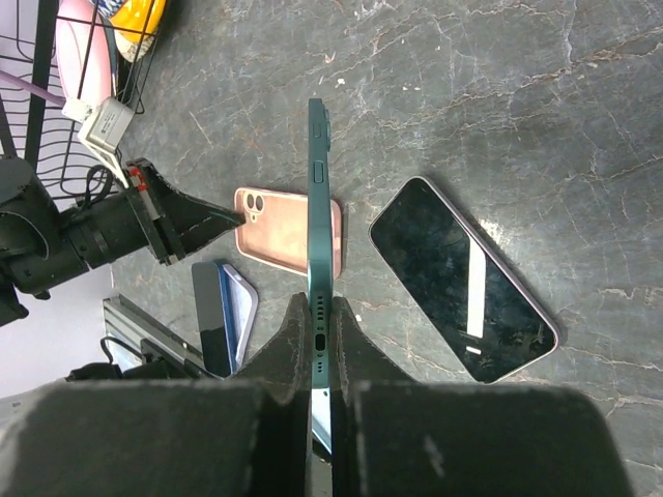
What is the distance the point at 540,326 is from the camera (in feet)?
0.811

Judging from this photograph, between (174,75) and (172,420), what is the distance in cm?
57.6

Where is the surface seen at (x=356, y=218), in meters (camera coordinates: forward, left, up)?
(0.347, -0.023, 0.026)

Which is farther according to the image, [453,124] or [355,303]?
[355,303]

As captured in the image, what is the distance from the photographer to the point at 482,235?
27.3cm

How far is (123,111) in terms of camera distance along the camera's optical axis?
346mm

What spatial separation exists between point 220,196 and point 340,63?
227mm

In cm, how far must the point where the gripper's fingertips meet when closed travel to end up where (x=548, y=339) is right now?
17.0

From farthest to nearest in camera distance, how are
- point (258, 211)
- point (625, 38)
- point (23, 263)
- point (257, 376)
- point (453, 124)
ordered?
point (258, 211) > point (23, 263) > point (453, 124) > point (625, 38) > point (257, 376)

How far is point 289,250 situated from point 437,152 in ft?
0.610

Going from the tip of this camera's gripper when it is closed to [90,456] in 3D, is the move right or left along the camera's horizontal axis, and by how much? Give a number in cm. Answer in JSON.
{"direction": "left", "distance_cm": 1.7}

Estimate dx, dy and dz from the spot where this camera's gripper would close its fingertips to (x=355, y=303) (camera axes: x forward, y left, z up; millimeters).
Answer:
(213, -25, -28)

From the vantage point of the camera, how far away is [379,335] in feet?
1.142

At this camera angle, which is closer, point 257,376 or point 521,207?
point 257,376

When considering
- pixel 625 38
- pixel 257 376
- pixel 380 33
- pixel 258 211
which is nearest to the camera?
pixel 257 376

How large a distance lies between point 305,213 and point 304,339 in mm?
294

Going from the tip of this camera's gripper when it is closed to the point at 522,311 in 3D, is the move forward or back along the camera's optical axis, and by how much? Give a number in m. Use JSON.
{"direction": "forward", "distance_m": 0.104}

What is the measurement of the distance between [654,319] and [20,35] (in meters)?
0.929

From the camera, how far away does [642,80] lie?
0.203 meters

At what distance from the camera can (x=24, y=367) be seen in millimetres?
780

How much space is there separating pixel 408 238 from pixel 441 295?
0.048m

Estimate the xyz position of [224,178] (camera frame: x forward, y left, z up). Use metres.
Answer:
(0.477, 0.124, 0.084)

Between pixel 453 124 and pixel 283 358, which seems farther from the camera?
pixel 453 124

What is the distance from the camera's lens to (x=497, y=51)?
24.8 centimetres

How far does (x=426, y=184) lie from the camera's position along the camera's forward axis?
0.934 feet

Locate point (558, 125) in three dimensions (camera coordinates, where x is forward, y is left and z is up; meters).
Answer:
(0.232, -0.132, 0.071)

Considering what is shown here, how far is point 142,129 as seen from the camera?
612 mm
